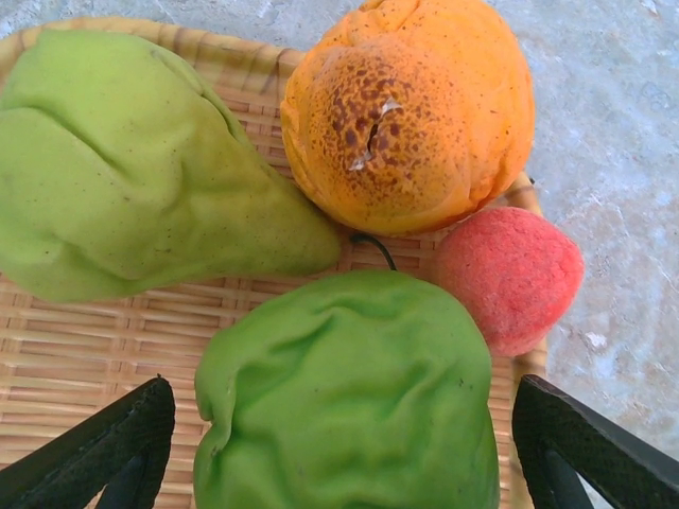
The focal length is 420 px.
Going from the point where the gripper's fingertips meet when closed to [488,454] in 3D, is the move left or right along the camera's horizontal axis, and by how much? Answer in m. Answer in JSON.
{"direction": "right", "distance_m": 0.027}

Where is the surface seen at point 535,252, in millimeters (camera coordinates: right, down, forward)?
(48, -1, 101)

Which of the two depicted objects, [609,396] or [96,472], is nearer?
[96,472]

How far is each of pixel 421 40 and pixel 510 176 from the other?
0.135 ft

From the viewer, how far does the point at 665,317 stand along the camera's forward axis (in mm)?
168

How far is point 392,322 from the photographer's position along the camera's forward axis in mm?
80

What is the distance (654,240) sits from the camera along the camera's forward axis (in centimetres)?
17.5

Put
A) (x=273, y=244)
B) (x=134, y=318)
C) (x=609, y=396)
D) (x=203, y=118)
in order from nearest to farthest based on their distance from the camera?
(x=203, y=118) → (x=273, y=244) → (x=134, y=318) → (x=609, y=396)

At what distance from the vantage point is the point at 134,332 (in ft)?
0.428

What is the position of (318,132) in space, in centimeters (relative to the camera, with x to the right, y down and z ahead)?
(-0.3, -2.2, 7.3)

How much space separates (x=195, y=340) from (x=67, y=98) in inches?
3.17

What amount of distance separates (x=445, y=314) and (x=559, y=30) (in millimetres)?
177

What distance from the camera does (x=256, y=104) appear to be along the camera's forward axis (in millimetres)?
141

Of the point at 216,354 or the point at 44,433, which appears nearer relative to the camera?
the point at 216,354

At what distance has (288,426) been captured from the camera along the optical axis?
0.230 ft

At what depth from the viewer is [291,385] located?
0.073 m

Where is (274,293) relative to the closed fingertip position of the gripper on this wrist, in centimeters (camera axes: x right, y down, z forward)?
(-2.3, -2.1, 4.4)

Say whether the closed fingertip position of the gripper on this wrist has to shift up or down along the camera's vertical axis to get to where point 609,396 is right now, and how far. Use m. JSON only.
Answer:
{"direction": "down", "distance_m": 0.021}

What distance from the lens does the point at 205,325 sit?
0.135 meters

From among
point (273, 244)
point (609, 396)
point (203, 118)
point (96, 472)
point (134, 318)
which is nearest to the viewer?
point (96, 472)

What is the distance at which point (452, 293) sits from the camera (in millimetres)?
105

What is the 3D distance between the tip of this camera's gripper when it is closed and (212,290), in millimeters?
63

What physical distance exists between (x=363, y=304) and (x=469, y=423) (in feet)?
0.097

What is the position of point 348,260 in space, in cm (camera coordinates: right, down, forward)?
(0.3, 0.1, 14.1)

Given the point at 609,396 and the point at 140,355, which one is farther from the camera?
the point at 609,396

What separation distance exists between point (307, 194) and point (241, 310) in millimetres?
48

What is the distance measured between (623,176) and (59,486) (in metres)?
0.214
